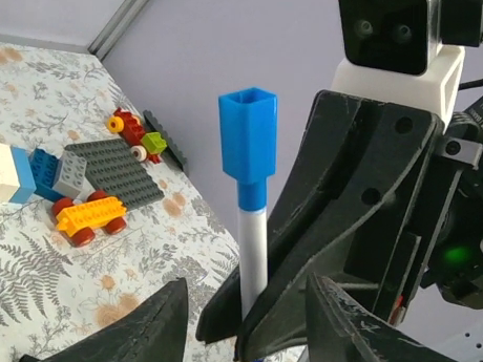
the blue cap at (247, 106) length: 4cm
